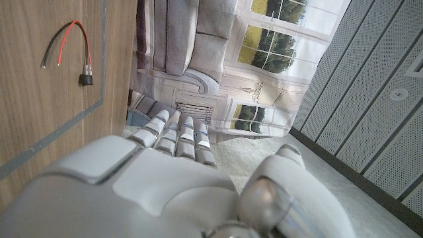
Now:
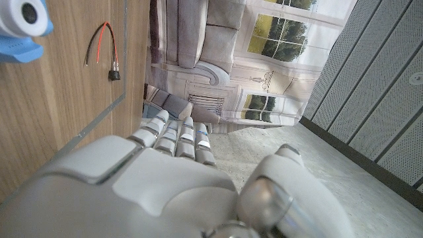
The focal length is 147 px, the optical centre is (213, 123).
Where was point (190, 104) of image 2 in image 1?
[177, 112]
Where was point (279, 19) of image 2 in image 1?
[268, 31]
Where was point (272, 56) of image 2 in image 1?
[262, 67]
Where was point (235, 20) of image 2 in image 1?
[225, 30]
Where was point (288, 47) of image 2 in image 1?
[277, 59]
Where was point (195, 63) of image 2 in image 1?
[183, 70]
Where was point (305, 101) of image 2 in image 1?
[294, 113]
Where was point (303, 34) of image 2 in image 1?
[291, 47]
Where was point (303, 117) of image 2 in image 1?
[292, 128]
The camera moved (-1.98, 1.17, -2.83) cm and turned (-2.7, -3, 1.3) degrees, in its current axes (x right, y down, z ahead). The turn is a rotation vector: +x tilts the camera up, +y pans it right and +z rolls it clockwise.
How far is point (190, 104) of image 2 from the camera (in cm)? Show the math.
Same point in image 1: (177, 112)
Lens distortion: small
Without the rotation = (177, 112) rotated by (2.7, 3, -1.3) degrees = (185, 106)
Disparity in x = 185 − 190 = -5 px, too small to triangulate
Depth ≈ 74.0 cm
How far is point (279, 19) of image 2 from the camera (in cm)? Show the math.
Same point in image 1: (268, 31)
Lens distortion: small, but non-square pixels can throw off triangulation
Depth ≈ 61.9 cm
